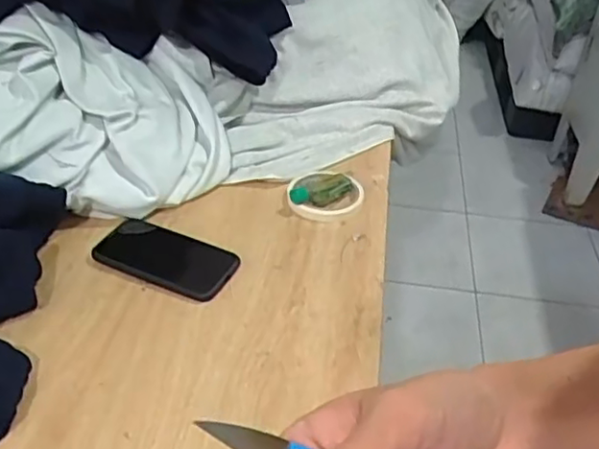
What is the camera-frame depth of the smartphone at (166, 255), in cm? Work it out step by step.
Edge pixels: (105, 235), (228, 280)
True size parallel to the image plane ≈ 14.4 cm
Size in pixels = √((228 - 105)² + (280 - 235)²) = 131 px
Focal length ≈ 630 px
Depth = focal length × true size / size in pixels = 630 × 14.4 / 131 = 69.3 cm
